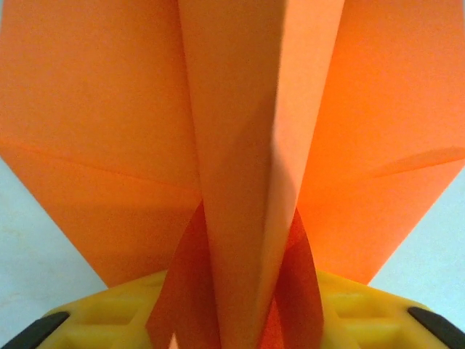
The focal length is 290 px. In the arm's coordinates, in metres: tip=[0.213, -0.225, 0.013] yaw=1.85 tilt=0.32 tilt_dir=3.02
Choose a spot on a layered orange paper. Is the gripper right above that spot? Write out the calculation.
Layered orange paper: at (144, 109)
Where the gripper would land: (237, 280)
Gap right in the image ≈ -0.026 m
Gap up in the image ≈ 0.055 m
Image right, in the arm's axes = (cos(yaw), sin(yaw)) = (cos(1.85), sin(1.85)) = (-0.276, 0.961)
Image up, in the arm's axes = (-sin(yaw), cos(yaw)) = (-0.961, -0.276)
Move = gap right × image right + gap up × image up = -0.026 × (-0.276, 0.961) + 0.055 × (-0.961, -0.276) = (-0.046, -0.040) m
Target = tip + move = (0.213, -0.225) + (-0.046, -0.040) = (0.167, -0.265) m
Length of the move = √((-0.046)² + (-0.040)²) = 0.061 m
Lined up (within 0.02 m)? 0.061 ≥ 0.02, so no
